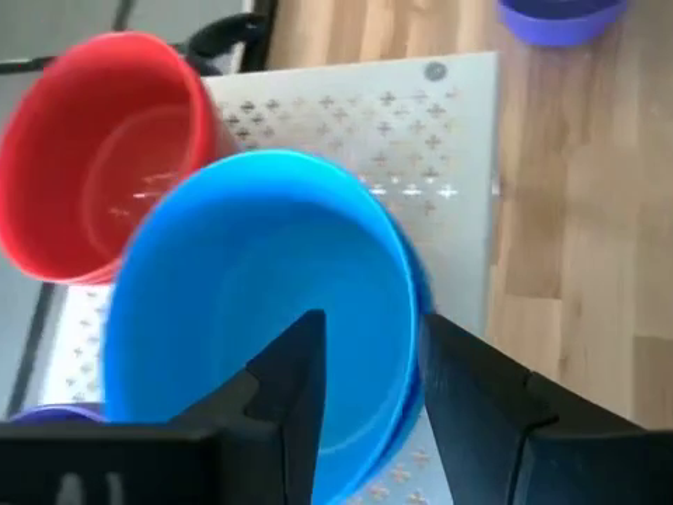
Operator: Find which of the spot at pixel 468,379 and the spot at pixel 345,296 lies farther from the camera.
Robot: spot at pixel 345,296
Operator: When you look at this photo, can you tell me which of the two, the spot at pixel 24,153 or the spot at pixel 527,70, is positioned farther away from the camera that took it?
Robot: spot at pixel 527,70
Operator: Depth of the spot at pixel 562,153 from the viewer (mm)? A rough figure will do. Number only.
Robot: 324
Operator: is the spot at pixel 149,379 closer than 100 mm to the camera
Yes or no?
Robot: No.
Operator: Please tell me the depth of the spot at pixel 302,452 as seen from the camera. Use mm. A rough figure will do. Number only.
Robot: 71
